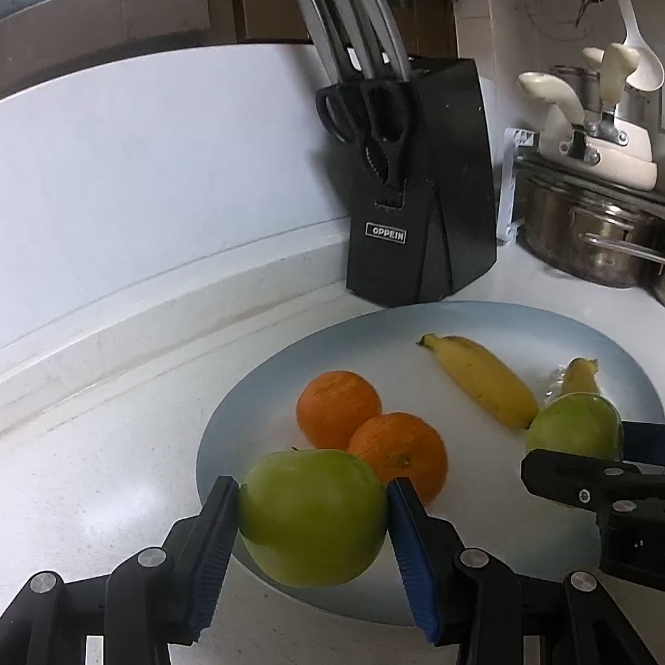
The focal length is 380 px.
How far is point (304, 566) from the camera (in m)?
0.096
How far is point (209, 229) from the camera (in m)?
0.294
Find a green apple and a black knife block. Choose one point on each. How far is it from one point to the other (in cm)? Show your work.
Green apple: pixel (315, 511), depth ≈ 9.6 cm
Black knife block: pixel (425, 239), depth ≈ 27.8 cm
Gap in the image plane ≈ 17.5 cm
Depth gap = 27.8 - 9.6 = 18.2 cm
Straight-line distance = √(gap in the image plane² + depth gap²) = √(17.5² + 18.2²) = 25.2 cm
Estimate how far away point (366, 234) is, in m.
0.316
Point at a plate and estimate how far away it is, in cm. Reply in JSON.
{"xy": [540, 537], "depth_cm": 15.1}
